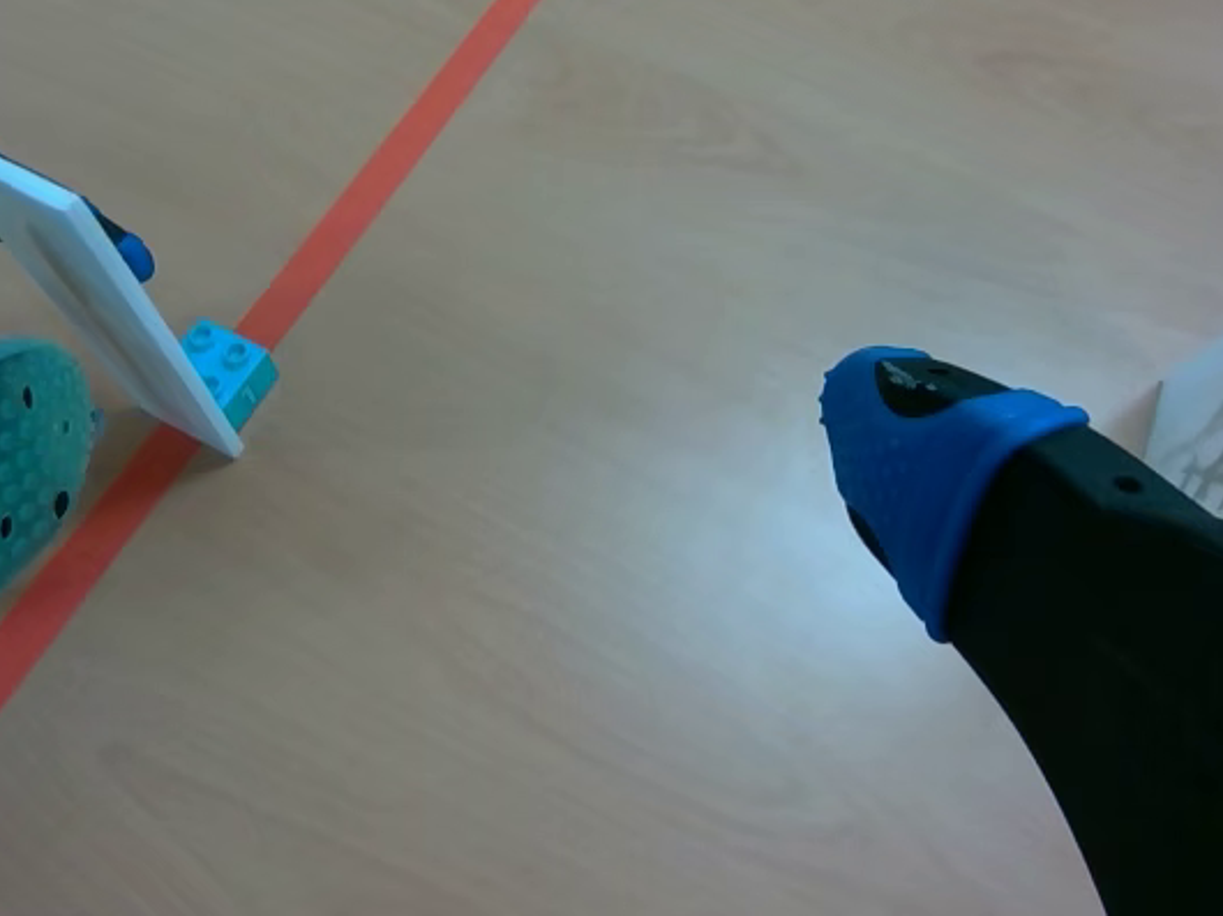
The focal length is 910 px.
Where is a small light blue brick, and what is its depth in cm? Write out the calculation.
Position in the image: (238, 372)
Edge pixels: (206, 322), (258, 402)
Size in pixels = sqrt((258 - 206)^2 + (402 - 322)^2) = 95 px
Physical size: about 3.6 cm
Depth = focal length * physical size / size in pixels = 910 * 3.6 / 95 = 34.5 cm
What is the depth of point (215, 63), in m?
0.440
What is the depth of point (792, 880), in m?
0.276
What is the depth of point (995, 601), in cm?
8.8
